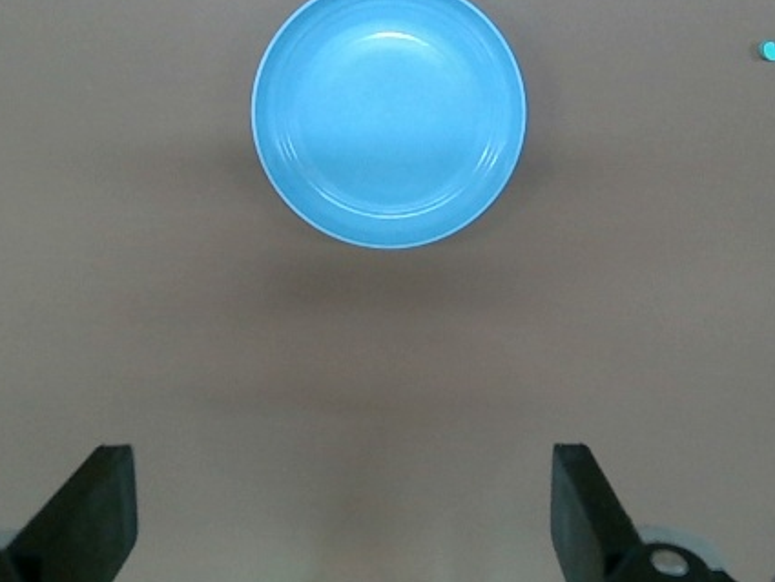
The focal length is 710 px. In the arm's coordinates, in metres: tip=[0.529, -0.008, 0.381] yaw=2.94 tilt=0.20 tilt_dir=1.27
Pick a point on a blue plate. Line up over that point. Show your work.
Blue plate: at (389, 112)
Going straight down, the gripper lands at: (386, 130)
Error right in the image ≈ 0.001 m
Error up in the image ≈ 0.014 m
Image right, in the arm's axes = (cos(yaw), sin(yaw)) = (cos(2.94), sin(2.94)) = (-0.980, 0.200)
Image up, in the arm's axes = (-sin(yaw), cos(yaw)) = (-0.200, -0.980)
Move = error right × image right + error up × image up = 0.001 × (-0.980, 0.200) + 0.014 × (-0.200, -0.980) = (-0.004, -0.014) m
Goal = tip + move = (0.529, -0.008) + (-0.004, -0.014) = (0.525, -0.022) m
Distance to move = √((-0.004)² + (-0.014)²) = 0.015 m
Lined up to begin with (within 0.02 m)? 0.015 < 0.02, so yes
